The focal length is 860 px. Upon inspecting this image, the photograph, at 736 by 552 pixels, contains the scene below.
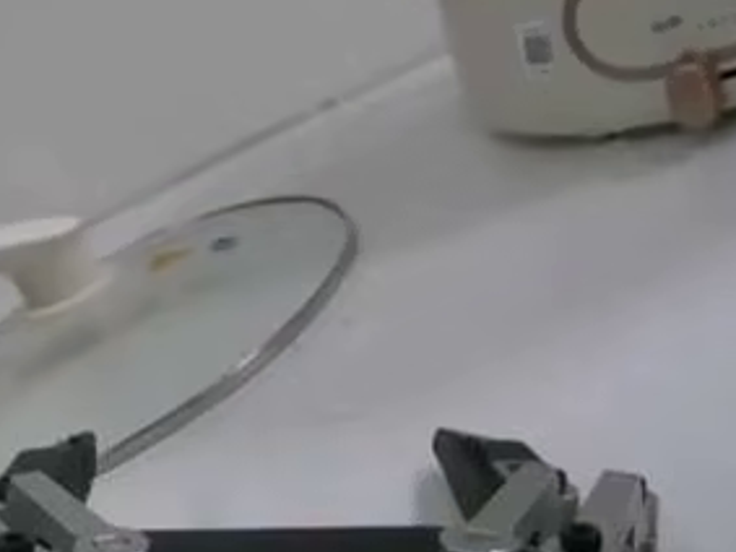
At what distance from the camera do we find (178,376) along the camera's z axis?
1.146 ft

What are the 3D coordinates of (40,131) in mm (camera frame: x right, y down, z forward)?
(-284, -125, 703)

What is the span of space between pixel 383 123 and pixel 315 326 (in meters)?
0.279

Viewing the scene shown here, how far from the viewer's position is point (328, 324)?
1.126 ft

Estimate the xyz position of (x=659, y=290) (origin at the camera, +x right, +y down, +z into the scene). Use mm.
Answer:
(85, 4, 273)

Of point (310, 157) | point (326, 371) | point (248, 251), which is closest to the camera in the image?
point (326, 371)

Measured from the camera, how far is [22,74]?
685 millimetres

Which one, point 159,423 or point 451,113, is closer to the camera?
point 159,423

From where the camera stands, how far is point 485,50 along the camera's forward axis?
0.408 metres

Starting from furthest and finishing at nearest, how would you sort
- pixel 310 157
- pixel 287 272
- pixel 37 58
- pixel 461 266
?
pixel 37 58
pixel 310 157
pixel 287 272
pixel 461 266

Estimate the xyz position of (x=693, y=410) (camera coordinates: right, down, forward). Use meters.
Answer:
(0.076, 0.032, 0.220)

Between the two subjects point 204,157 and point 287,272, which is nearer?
point 287,272

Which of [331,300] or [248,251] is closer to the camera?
[331,300]

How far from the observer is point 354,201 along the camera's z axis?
0.466 metres

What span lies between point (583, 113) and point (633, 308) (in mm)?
133

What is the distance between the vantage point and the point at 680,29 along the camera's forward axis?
331 mm

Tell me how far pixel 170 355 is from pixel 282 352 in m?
0.064

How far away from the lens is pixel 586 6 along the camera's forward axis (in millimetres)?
348

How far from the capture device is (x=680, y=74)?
1.085ft

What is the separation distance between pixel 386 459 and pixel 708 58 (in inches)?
7.61

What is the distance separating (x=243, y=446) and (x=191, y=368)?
0.250 feet

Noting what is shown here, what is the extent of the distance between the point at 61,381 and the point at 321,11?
42.9 cm

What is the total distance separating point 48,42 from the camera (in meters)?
0.680
